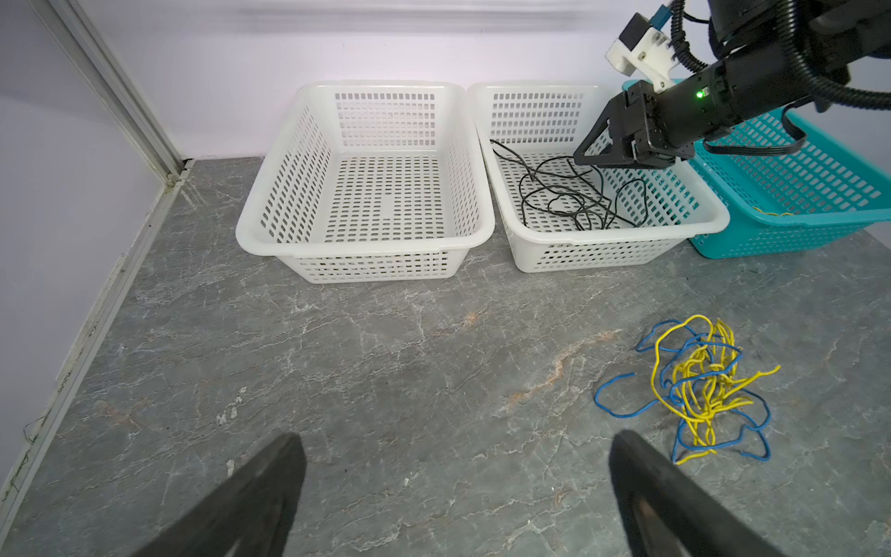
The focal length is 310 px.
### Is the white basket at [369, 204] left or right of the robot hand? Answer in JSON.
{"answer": "left"}

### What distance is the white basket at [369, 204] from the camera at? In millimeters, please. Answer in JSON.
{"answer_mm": 494}

